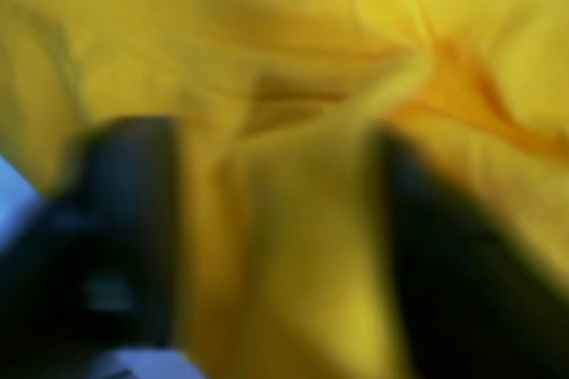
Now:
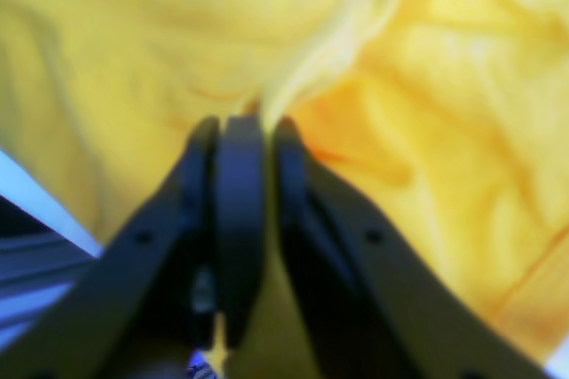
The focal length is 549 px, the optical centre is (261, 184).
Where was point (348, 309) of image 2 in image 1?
on the gripper
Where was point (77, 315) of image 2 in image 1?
on the gripper
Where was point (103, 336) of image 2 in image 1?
on the gripper
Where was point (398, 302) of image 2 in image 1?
on the gripper
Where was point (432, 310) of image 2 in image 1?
on the gripper
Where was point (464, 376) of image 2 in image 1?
on the gripper
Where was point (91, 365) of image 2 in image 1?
on the gripper
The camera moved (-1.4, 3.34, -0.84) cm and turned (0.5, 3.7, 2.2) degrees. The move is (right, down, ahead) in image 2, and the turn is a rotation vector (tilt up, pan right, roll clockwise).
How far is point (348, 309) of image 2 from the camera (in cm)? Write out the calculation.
Match in image 1: it moves with the camera, so can't triangulate
Depth by eye ≈ 7.9 cm
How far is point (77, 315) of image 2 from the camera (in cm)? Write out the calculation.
Match in image 1: it moves with the camera, so can't triangulate
Depth by eye ≈ 6.8 cm
